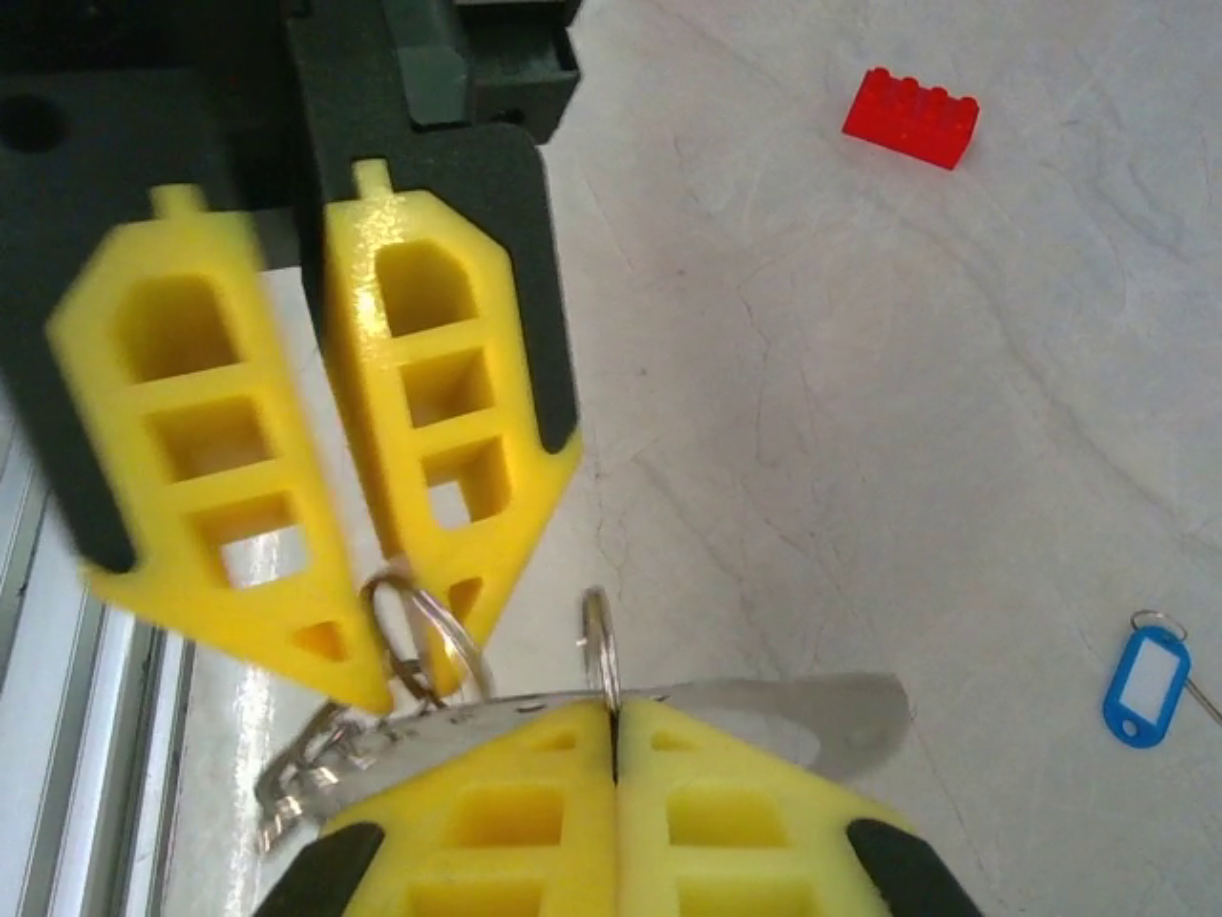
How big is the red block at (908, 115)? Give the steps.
Real size ≈ 6.3 cm
Endpoints: (855, 97), (971, 137)
Size in the image = √((971 − 855)² + (137 − 97)²) = 123 px
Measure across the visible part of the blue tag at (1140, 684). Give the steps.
Real size ≈ 2.3 cm
Endpoints: (1116, 675), (1176, 698)
Size in the image = √((1176 − 1116)² + (698 − 675)²) = 64 px
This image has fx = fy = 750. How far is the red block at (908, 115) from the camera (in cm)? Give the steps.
Distance = focal length × real size / size in the image = 750 × 6.3 / 123 = 38.4 cm
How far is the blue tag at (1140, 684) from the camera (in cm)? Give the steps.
Distance = focal length × real size / size in the image = 750 × 2.3 / 64 = 27.0 cm
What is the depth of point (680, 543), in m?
0.295
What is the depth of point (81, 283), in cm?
7.4
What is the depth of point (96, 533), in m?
0.077
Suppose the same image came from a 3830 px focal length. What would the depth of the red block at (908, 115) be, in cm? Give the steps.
Distance = focal length × real size / size in the image = 3830 × 6.3 / 123 = 196.2 cm
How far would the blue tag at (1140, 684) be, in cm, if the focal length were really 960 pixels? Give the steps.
Distance = focal length × real size / size in the image = 960 × 2.3 / 64 = 34.5 cm
